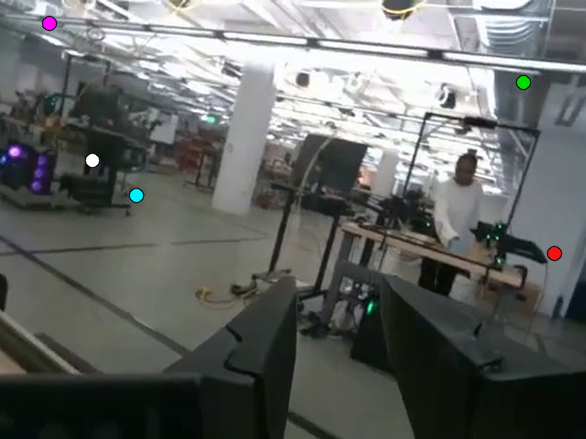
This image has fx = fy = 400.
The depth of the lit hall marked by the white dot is 15ft.
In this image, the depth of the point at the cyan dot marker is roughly 18ft.
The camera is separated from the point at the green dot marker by 16ft.
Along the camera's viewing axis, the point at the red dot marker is 18ft out.
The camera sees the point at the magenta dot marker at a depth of 16ft.
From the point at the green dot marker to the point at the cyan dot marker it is 17ft.
